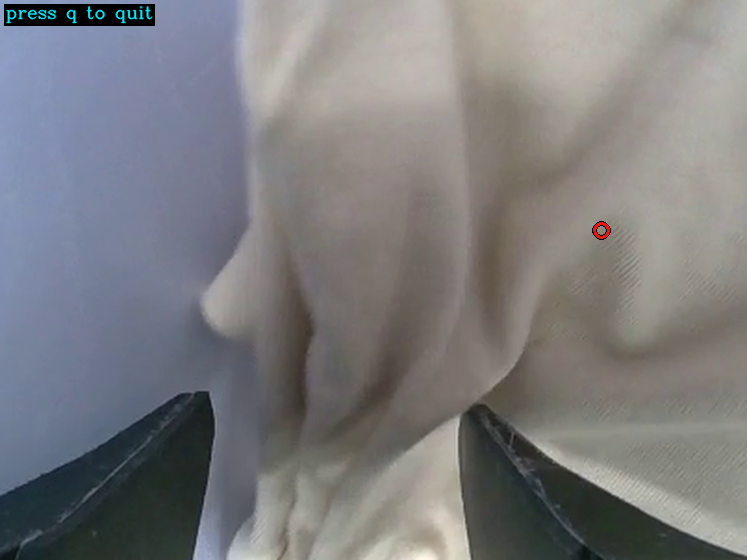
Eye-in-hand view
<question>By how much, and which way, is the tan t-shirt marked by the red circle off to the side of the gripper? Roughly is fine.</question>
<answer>47 mm right</answer>
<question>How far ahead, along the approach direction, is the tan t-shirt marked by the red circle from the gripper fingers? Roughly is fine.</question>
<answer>11 mm</answer>
